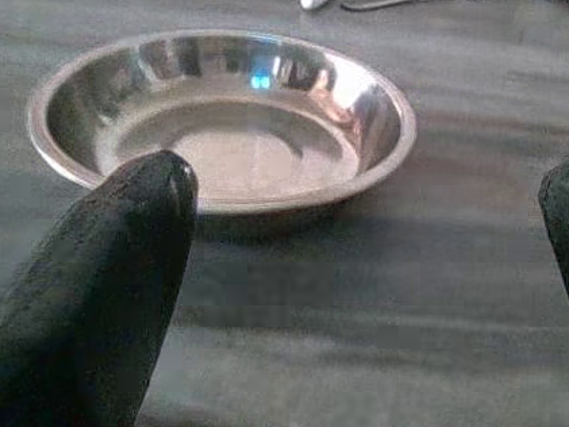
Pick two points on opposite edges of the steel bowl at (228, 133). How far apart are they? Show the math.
True size ≈ 12.8 cm
Opposite edges: (29, 133), (415, 133)
Size in the image = 415 − 29 = 386 px
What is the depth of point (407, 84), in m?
0.312
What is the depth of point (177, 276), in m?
0.093
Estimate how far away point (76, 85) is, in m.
0.215
